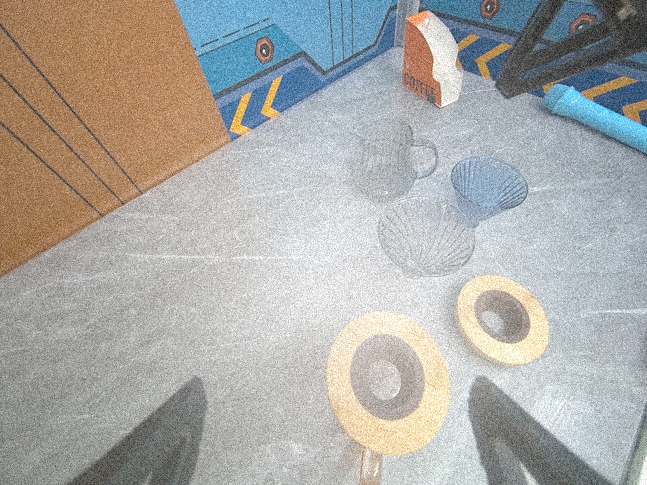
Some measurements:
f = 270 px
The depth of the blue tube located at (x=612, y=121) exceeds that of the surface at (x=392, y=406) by 9.8 inches.
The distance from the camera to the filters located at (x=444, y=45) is 20.9 inches.
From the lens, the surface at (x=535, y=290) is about 13.6 inches away.
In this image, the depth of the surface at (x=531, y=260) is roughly 14.5 inches.
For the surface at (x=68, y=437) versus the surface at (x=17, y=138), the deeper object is the surface at (x=17, y=138).
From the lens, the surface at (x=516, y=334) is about 11.6 inches away.
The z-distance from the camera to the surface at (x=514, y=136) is 20.1 inches.
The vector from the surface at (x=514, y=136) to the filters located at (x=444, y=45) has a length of 8.7 inches.
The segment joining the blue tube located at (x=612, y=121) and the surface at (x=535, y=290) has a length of 15.0 inches.
